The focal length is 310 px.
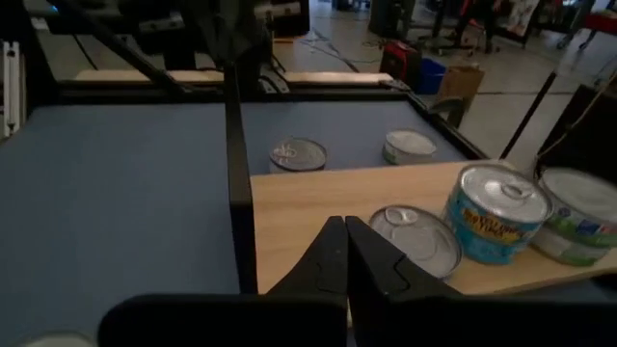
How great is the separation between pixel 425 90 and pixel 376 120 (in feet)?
8.60

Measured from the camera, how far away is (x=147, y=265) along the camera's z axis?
1.036ft

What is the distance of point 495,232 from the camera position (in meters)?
0.28

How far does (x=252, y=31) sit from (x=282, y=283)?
1.059 feet

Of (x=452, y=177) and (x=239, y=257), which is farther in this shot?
(x=452, y=177)

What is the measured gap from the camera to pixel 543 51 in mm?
4776

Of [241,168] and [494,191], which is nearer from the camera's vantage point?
[241,168]

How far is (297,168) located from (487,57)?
4.96 meters

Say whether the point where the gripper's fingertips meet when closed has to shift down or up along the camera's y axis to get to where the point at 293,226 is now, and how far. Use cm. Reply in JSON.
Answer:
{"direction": "down", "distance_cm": 3.4}

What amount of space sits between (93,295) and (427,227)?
1.029ft

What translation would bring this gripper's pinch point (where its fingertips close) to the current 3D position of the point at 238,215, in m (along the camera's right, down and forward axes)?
(-0.045, 0.001, 0.042)

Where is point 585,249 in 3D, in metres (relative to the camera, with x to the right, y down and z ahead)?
(0.265, 0.071, 0.300)

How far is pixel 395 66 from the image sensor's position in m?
3.00

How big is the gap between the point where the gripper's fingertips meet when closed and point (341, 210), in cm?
24.0

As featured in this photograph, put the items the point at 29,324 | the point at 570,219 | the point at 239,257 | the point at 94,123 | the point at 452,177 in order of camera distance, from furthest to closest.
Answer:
the point at 94,123, the point at 452,177, the point at 570,219, the point at 29,324, the point at 239,257

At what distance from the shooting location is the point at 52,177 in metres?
0.40

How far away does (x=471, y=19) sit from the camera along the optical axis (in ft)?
15.84

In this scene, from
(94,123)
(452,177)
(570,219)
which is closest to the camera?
(570,219)

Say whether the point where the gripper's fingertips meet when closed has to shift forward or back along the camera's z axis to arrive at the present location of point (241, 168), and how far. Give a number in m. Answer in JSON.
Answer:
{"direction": "forward", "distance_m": 0.061}

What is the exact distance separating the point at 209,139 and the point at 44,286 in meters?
0.29

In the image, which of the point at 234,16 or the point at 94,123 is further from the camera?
the point at 94,123

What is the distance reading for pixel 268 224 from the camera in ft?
1.05

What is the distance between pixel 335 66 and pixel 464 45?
7.694ft

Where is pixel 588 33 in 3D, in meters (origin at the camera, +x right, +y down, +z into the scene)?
(3.897, -2.003, 4.377)

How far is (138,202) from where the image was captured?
1.260 feet

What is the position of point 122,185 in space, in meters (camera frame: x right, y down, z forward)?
(-0.245, 0.013, 0.406)

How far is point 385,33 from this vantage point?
451.1 centimetres
